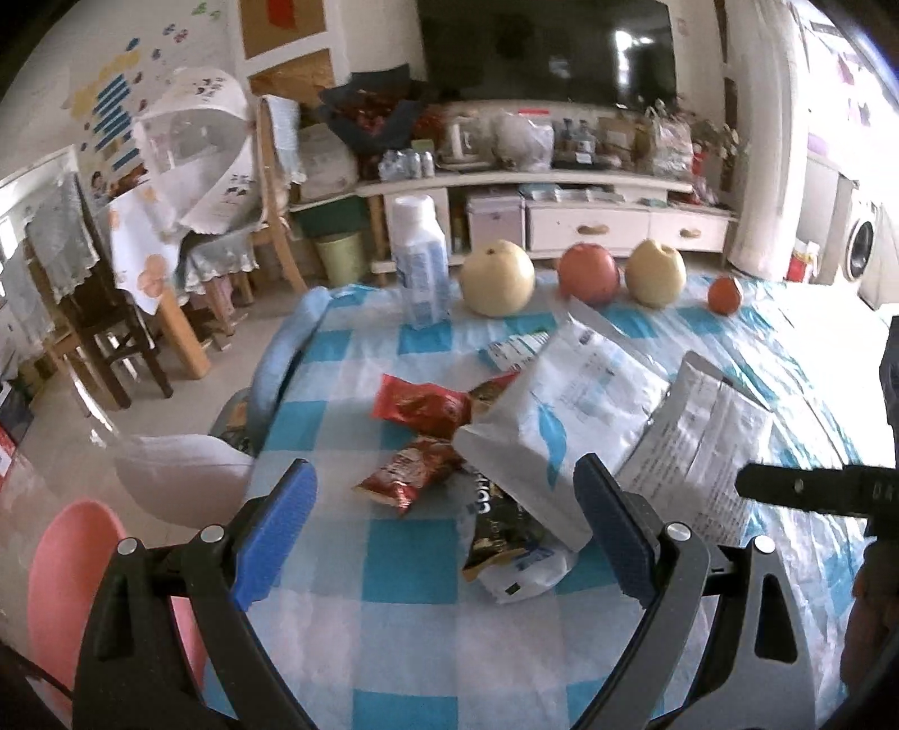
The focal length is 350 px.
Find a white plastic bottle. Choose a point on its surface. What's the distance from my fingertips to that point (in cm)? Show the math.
Where the fingertips would meet: pixel (443, 456), depth ≈ 13.1 cm
White plastic bottle: pixel (420, 239), depth ≈ 30.7 cm
Ahead = object depth - fingertip depth = 30.7 - 13.1 = 17.6 cm
Right of the fingertips ≈ -2.3 cm
Down from the fingertips ≈ -15.3 cm
Distance = sqrt(ahead^2 + right^2 + down^2) = sqrt(17.6^2 + (-2.3)^2 + (-15.3)^2) = 23.4 cm
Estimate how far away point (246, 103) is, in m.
0.774
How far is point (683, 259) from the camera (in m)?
1.355
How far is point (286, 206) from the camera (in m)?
1.197
